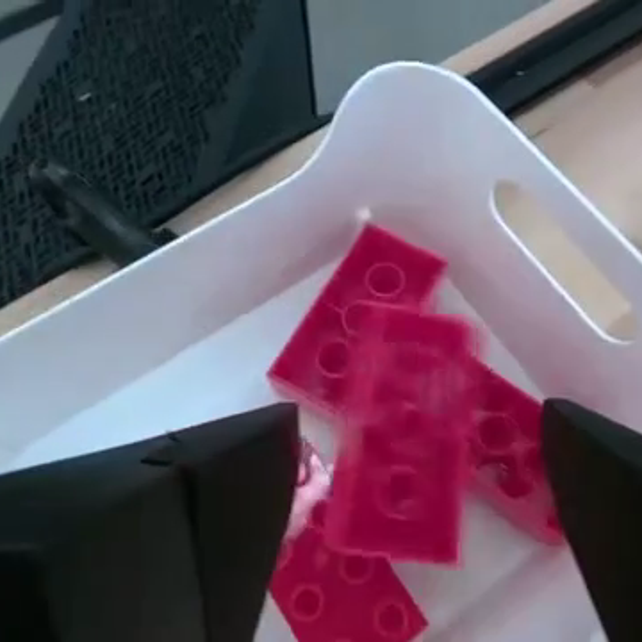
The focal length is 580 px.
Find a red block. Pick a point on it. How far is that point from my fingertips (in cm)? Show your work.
Where the fingertips would meet: at (421, 427), depth ≈ 11.0 cm
Red block: at (387, 273), depth ≈ 20.1 cm
Ahead = object depth - fingertip depth = 20.1 - 11.0 = 9.1 cm
Right of the fingertips ≈ -0.3 cm
Down from the fingertips ≈ -3.7 cm
Total distance = sqrt(ahead^2 + right^2 + down^2) = sqrt(9.1^2 + (-0.3)^2 + (-3.7)^2) = 9.8 cm
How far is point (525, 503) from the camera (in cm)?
17.2
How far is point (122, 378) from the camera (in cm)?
20.0
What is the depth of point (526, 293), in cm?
18.7
